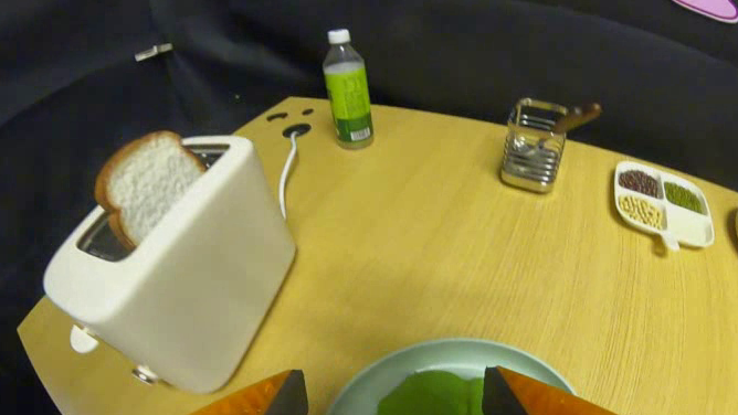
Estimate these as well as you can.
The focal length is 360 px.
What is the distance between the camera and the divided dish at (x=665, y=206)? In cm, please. 35.9cm
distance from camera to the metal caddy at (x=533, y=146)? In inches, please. 16.2in
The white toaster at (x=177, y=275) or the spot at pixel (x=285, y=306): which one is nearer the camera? The white toaster at (x=177, y=275)
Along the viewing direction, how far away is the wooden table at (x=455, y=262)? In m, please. 0.370m
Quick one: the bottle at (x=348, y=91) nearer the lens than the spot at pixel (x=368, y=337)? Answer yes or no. No
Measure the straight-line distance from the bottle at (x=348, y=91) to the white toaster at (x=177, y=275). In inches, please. 15.5in
